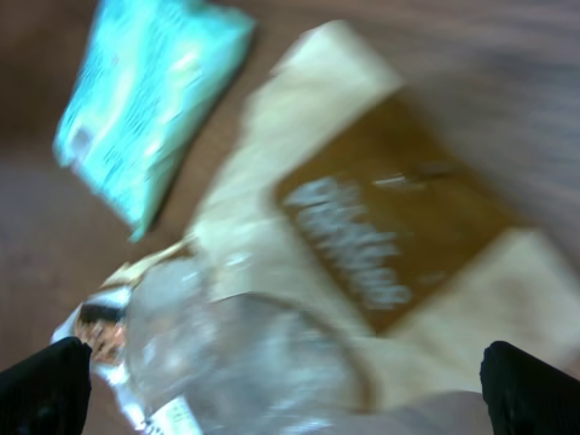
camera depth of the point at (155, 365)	202 millimeters
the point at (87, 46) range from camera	231 millimeters
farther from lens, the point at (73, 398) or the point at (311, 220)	the point at (311, 220)
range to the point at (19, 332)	308 millimeters
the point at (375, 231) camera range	140 millimeters
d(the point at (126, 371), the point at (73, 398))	145 millimeters
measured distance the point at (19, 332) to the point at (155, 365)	178 millimeters
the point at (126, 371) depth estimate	220 millimeters
